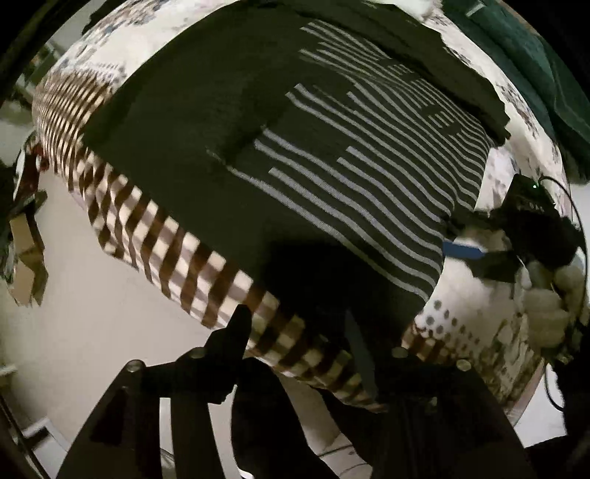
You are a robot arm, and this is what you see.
Prompt: From where this photo was taken, how far away is the bed seen at (122, 206)?
Response: 158 mm.

Prompt: Depth reading at point (356, 135)?
Response: 191 mm.

Prompt: Could you work out the distance between the bed seen at (122, 206) and point (247, 277)?
Response: 135 mm.

